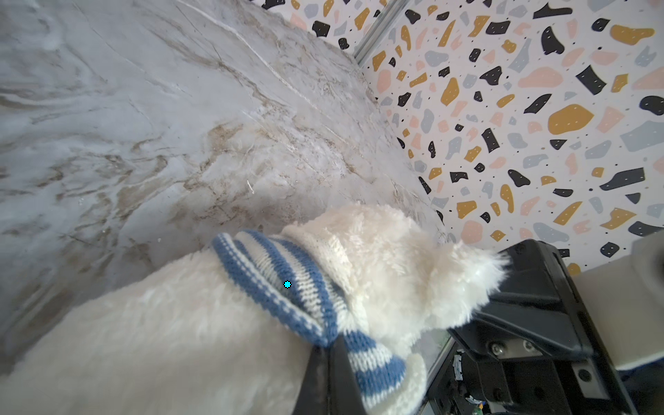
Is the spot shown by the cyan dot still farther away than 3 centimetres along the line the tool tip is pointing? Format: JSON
{"value": false}

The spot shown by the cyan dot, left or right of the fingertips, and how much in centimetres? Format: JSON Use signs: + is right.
{"right_cm": -1.5}

